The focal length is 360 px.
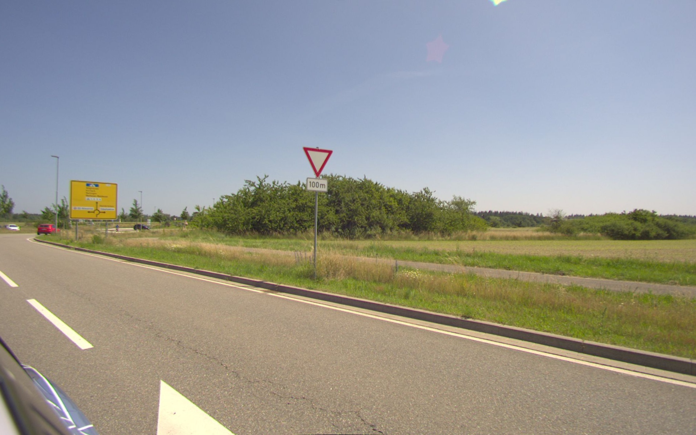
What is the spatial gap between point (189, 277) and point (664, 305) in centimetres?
1176

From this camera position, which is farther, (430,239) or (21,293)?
(430,239)

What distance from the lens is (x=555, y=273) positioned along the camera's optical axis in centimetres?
1118

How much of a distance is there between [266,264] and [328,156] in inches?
176

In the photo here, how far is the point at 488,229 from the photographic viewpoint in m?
52.3

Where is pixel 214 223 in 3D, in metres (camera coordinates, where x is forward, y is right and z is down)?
(41.06, -14.56, 0.82)

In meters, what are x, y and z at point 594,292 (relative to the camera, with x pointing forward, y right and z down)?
(8.23, 5.73, 1.69)

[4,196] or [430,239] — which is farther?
[4,196]

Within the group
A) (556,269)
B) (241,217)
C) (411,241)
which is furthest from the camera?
(411,241)

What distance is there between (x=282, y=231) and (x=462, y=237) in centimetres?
2353

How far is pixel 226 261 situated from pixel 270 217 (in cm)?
2690

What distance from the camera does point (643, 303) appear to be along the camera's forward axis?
6945 millimetres

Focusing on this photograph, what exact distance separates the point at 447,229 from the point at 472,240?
346 cm

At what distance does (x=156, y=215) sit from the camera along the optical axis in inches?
2723

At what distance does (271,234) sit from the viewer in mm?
40911

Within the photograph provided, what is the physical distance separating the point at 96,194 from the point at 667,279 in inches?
1391

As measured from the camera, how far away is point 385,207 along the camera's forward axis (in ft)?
155

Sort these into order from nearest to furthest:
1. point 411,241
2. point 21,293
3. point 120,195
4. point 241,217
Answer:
point 21,293, point 120,195, point 241,217, point 411,241

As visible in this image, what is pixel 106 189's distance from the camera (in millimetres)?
30208

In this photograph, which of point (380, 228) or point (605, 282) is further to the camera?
point (380, 228)

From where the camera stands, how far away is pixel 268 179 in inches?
1733

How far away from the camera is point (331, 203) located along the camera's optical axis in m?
45.7

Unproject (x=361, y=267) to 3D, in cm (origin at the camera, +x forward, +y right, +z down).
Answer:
(951, 49, 130)
